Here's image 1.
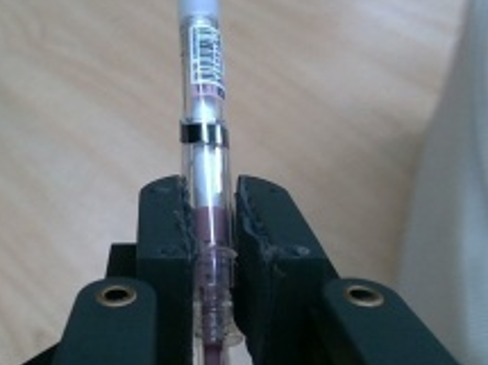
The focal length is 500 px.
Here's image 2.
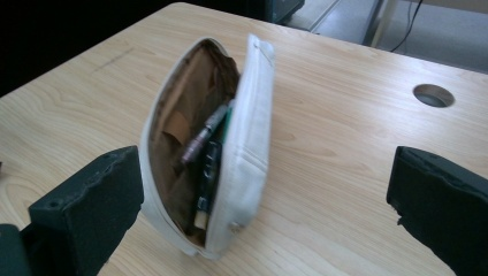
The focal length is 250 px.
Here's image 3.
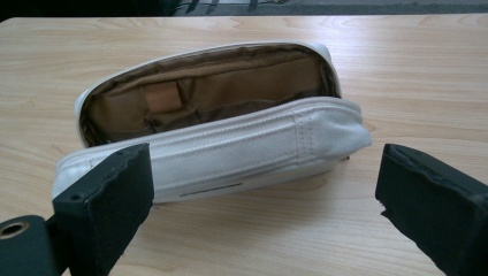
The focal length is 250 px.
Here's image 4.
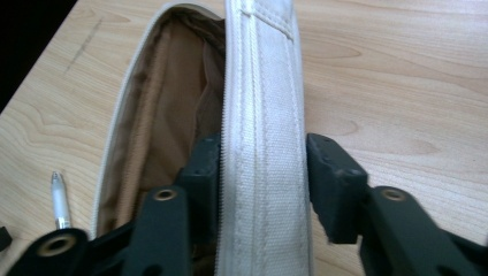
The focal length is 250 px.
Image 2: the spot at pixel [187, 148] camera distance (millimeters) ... 212
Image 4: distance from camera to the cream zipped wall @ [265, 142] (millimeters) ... 77
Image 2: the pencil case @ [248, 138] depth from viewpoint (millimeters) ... 165
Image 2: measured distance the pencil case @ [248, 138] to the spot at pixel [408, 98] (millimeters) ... 285
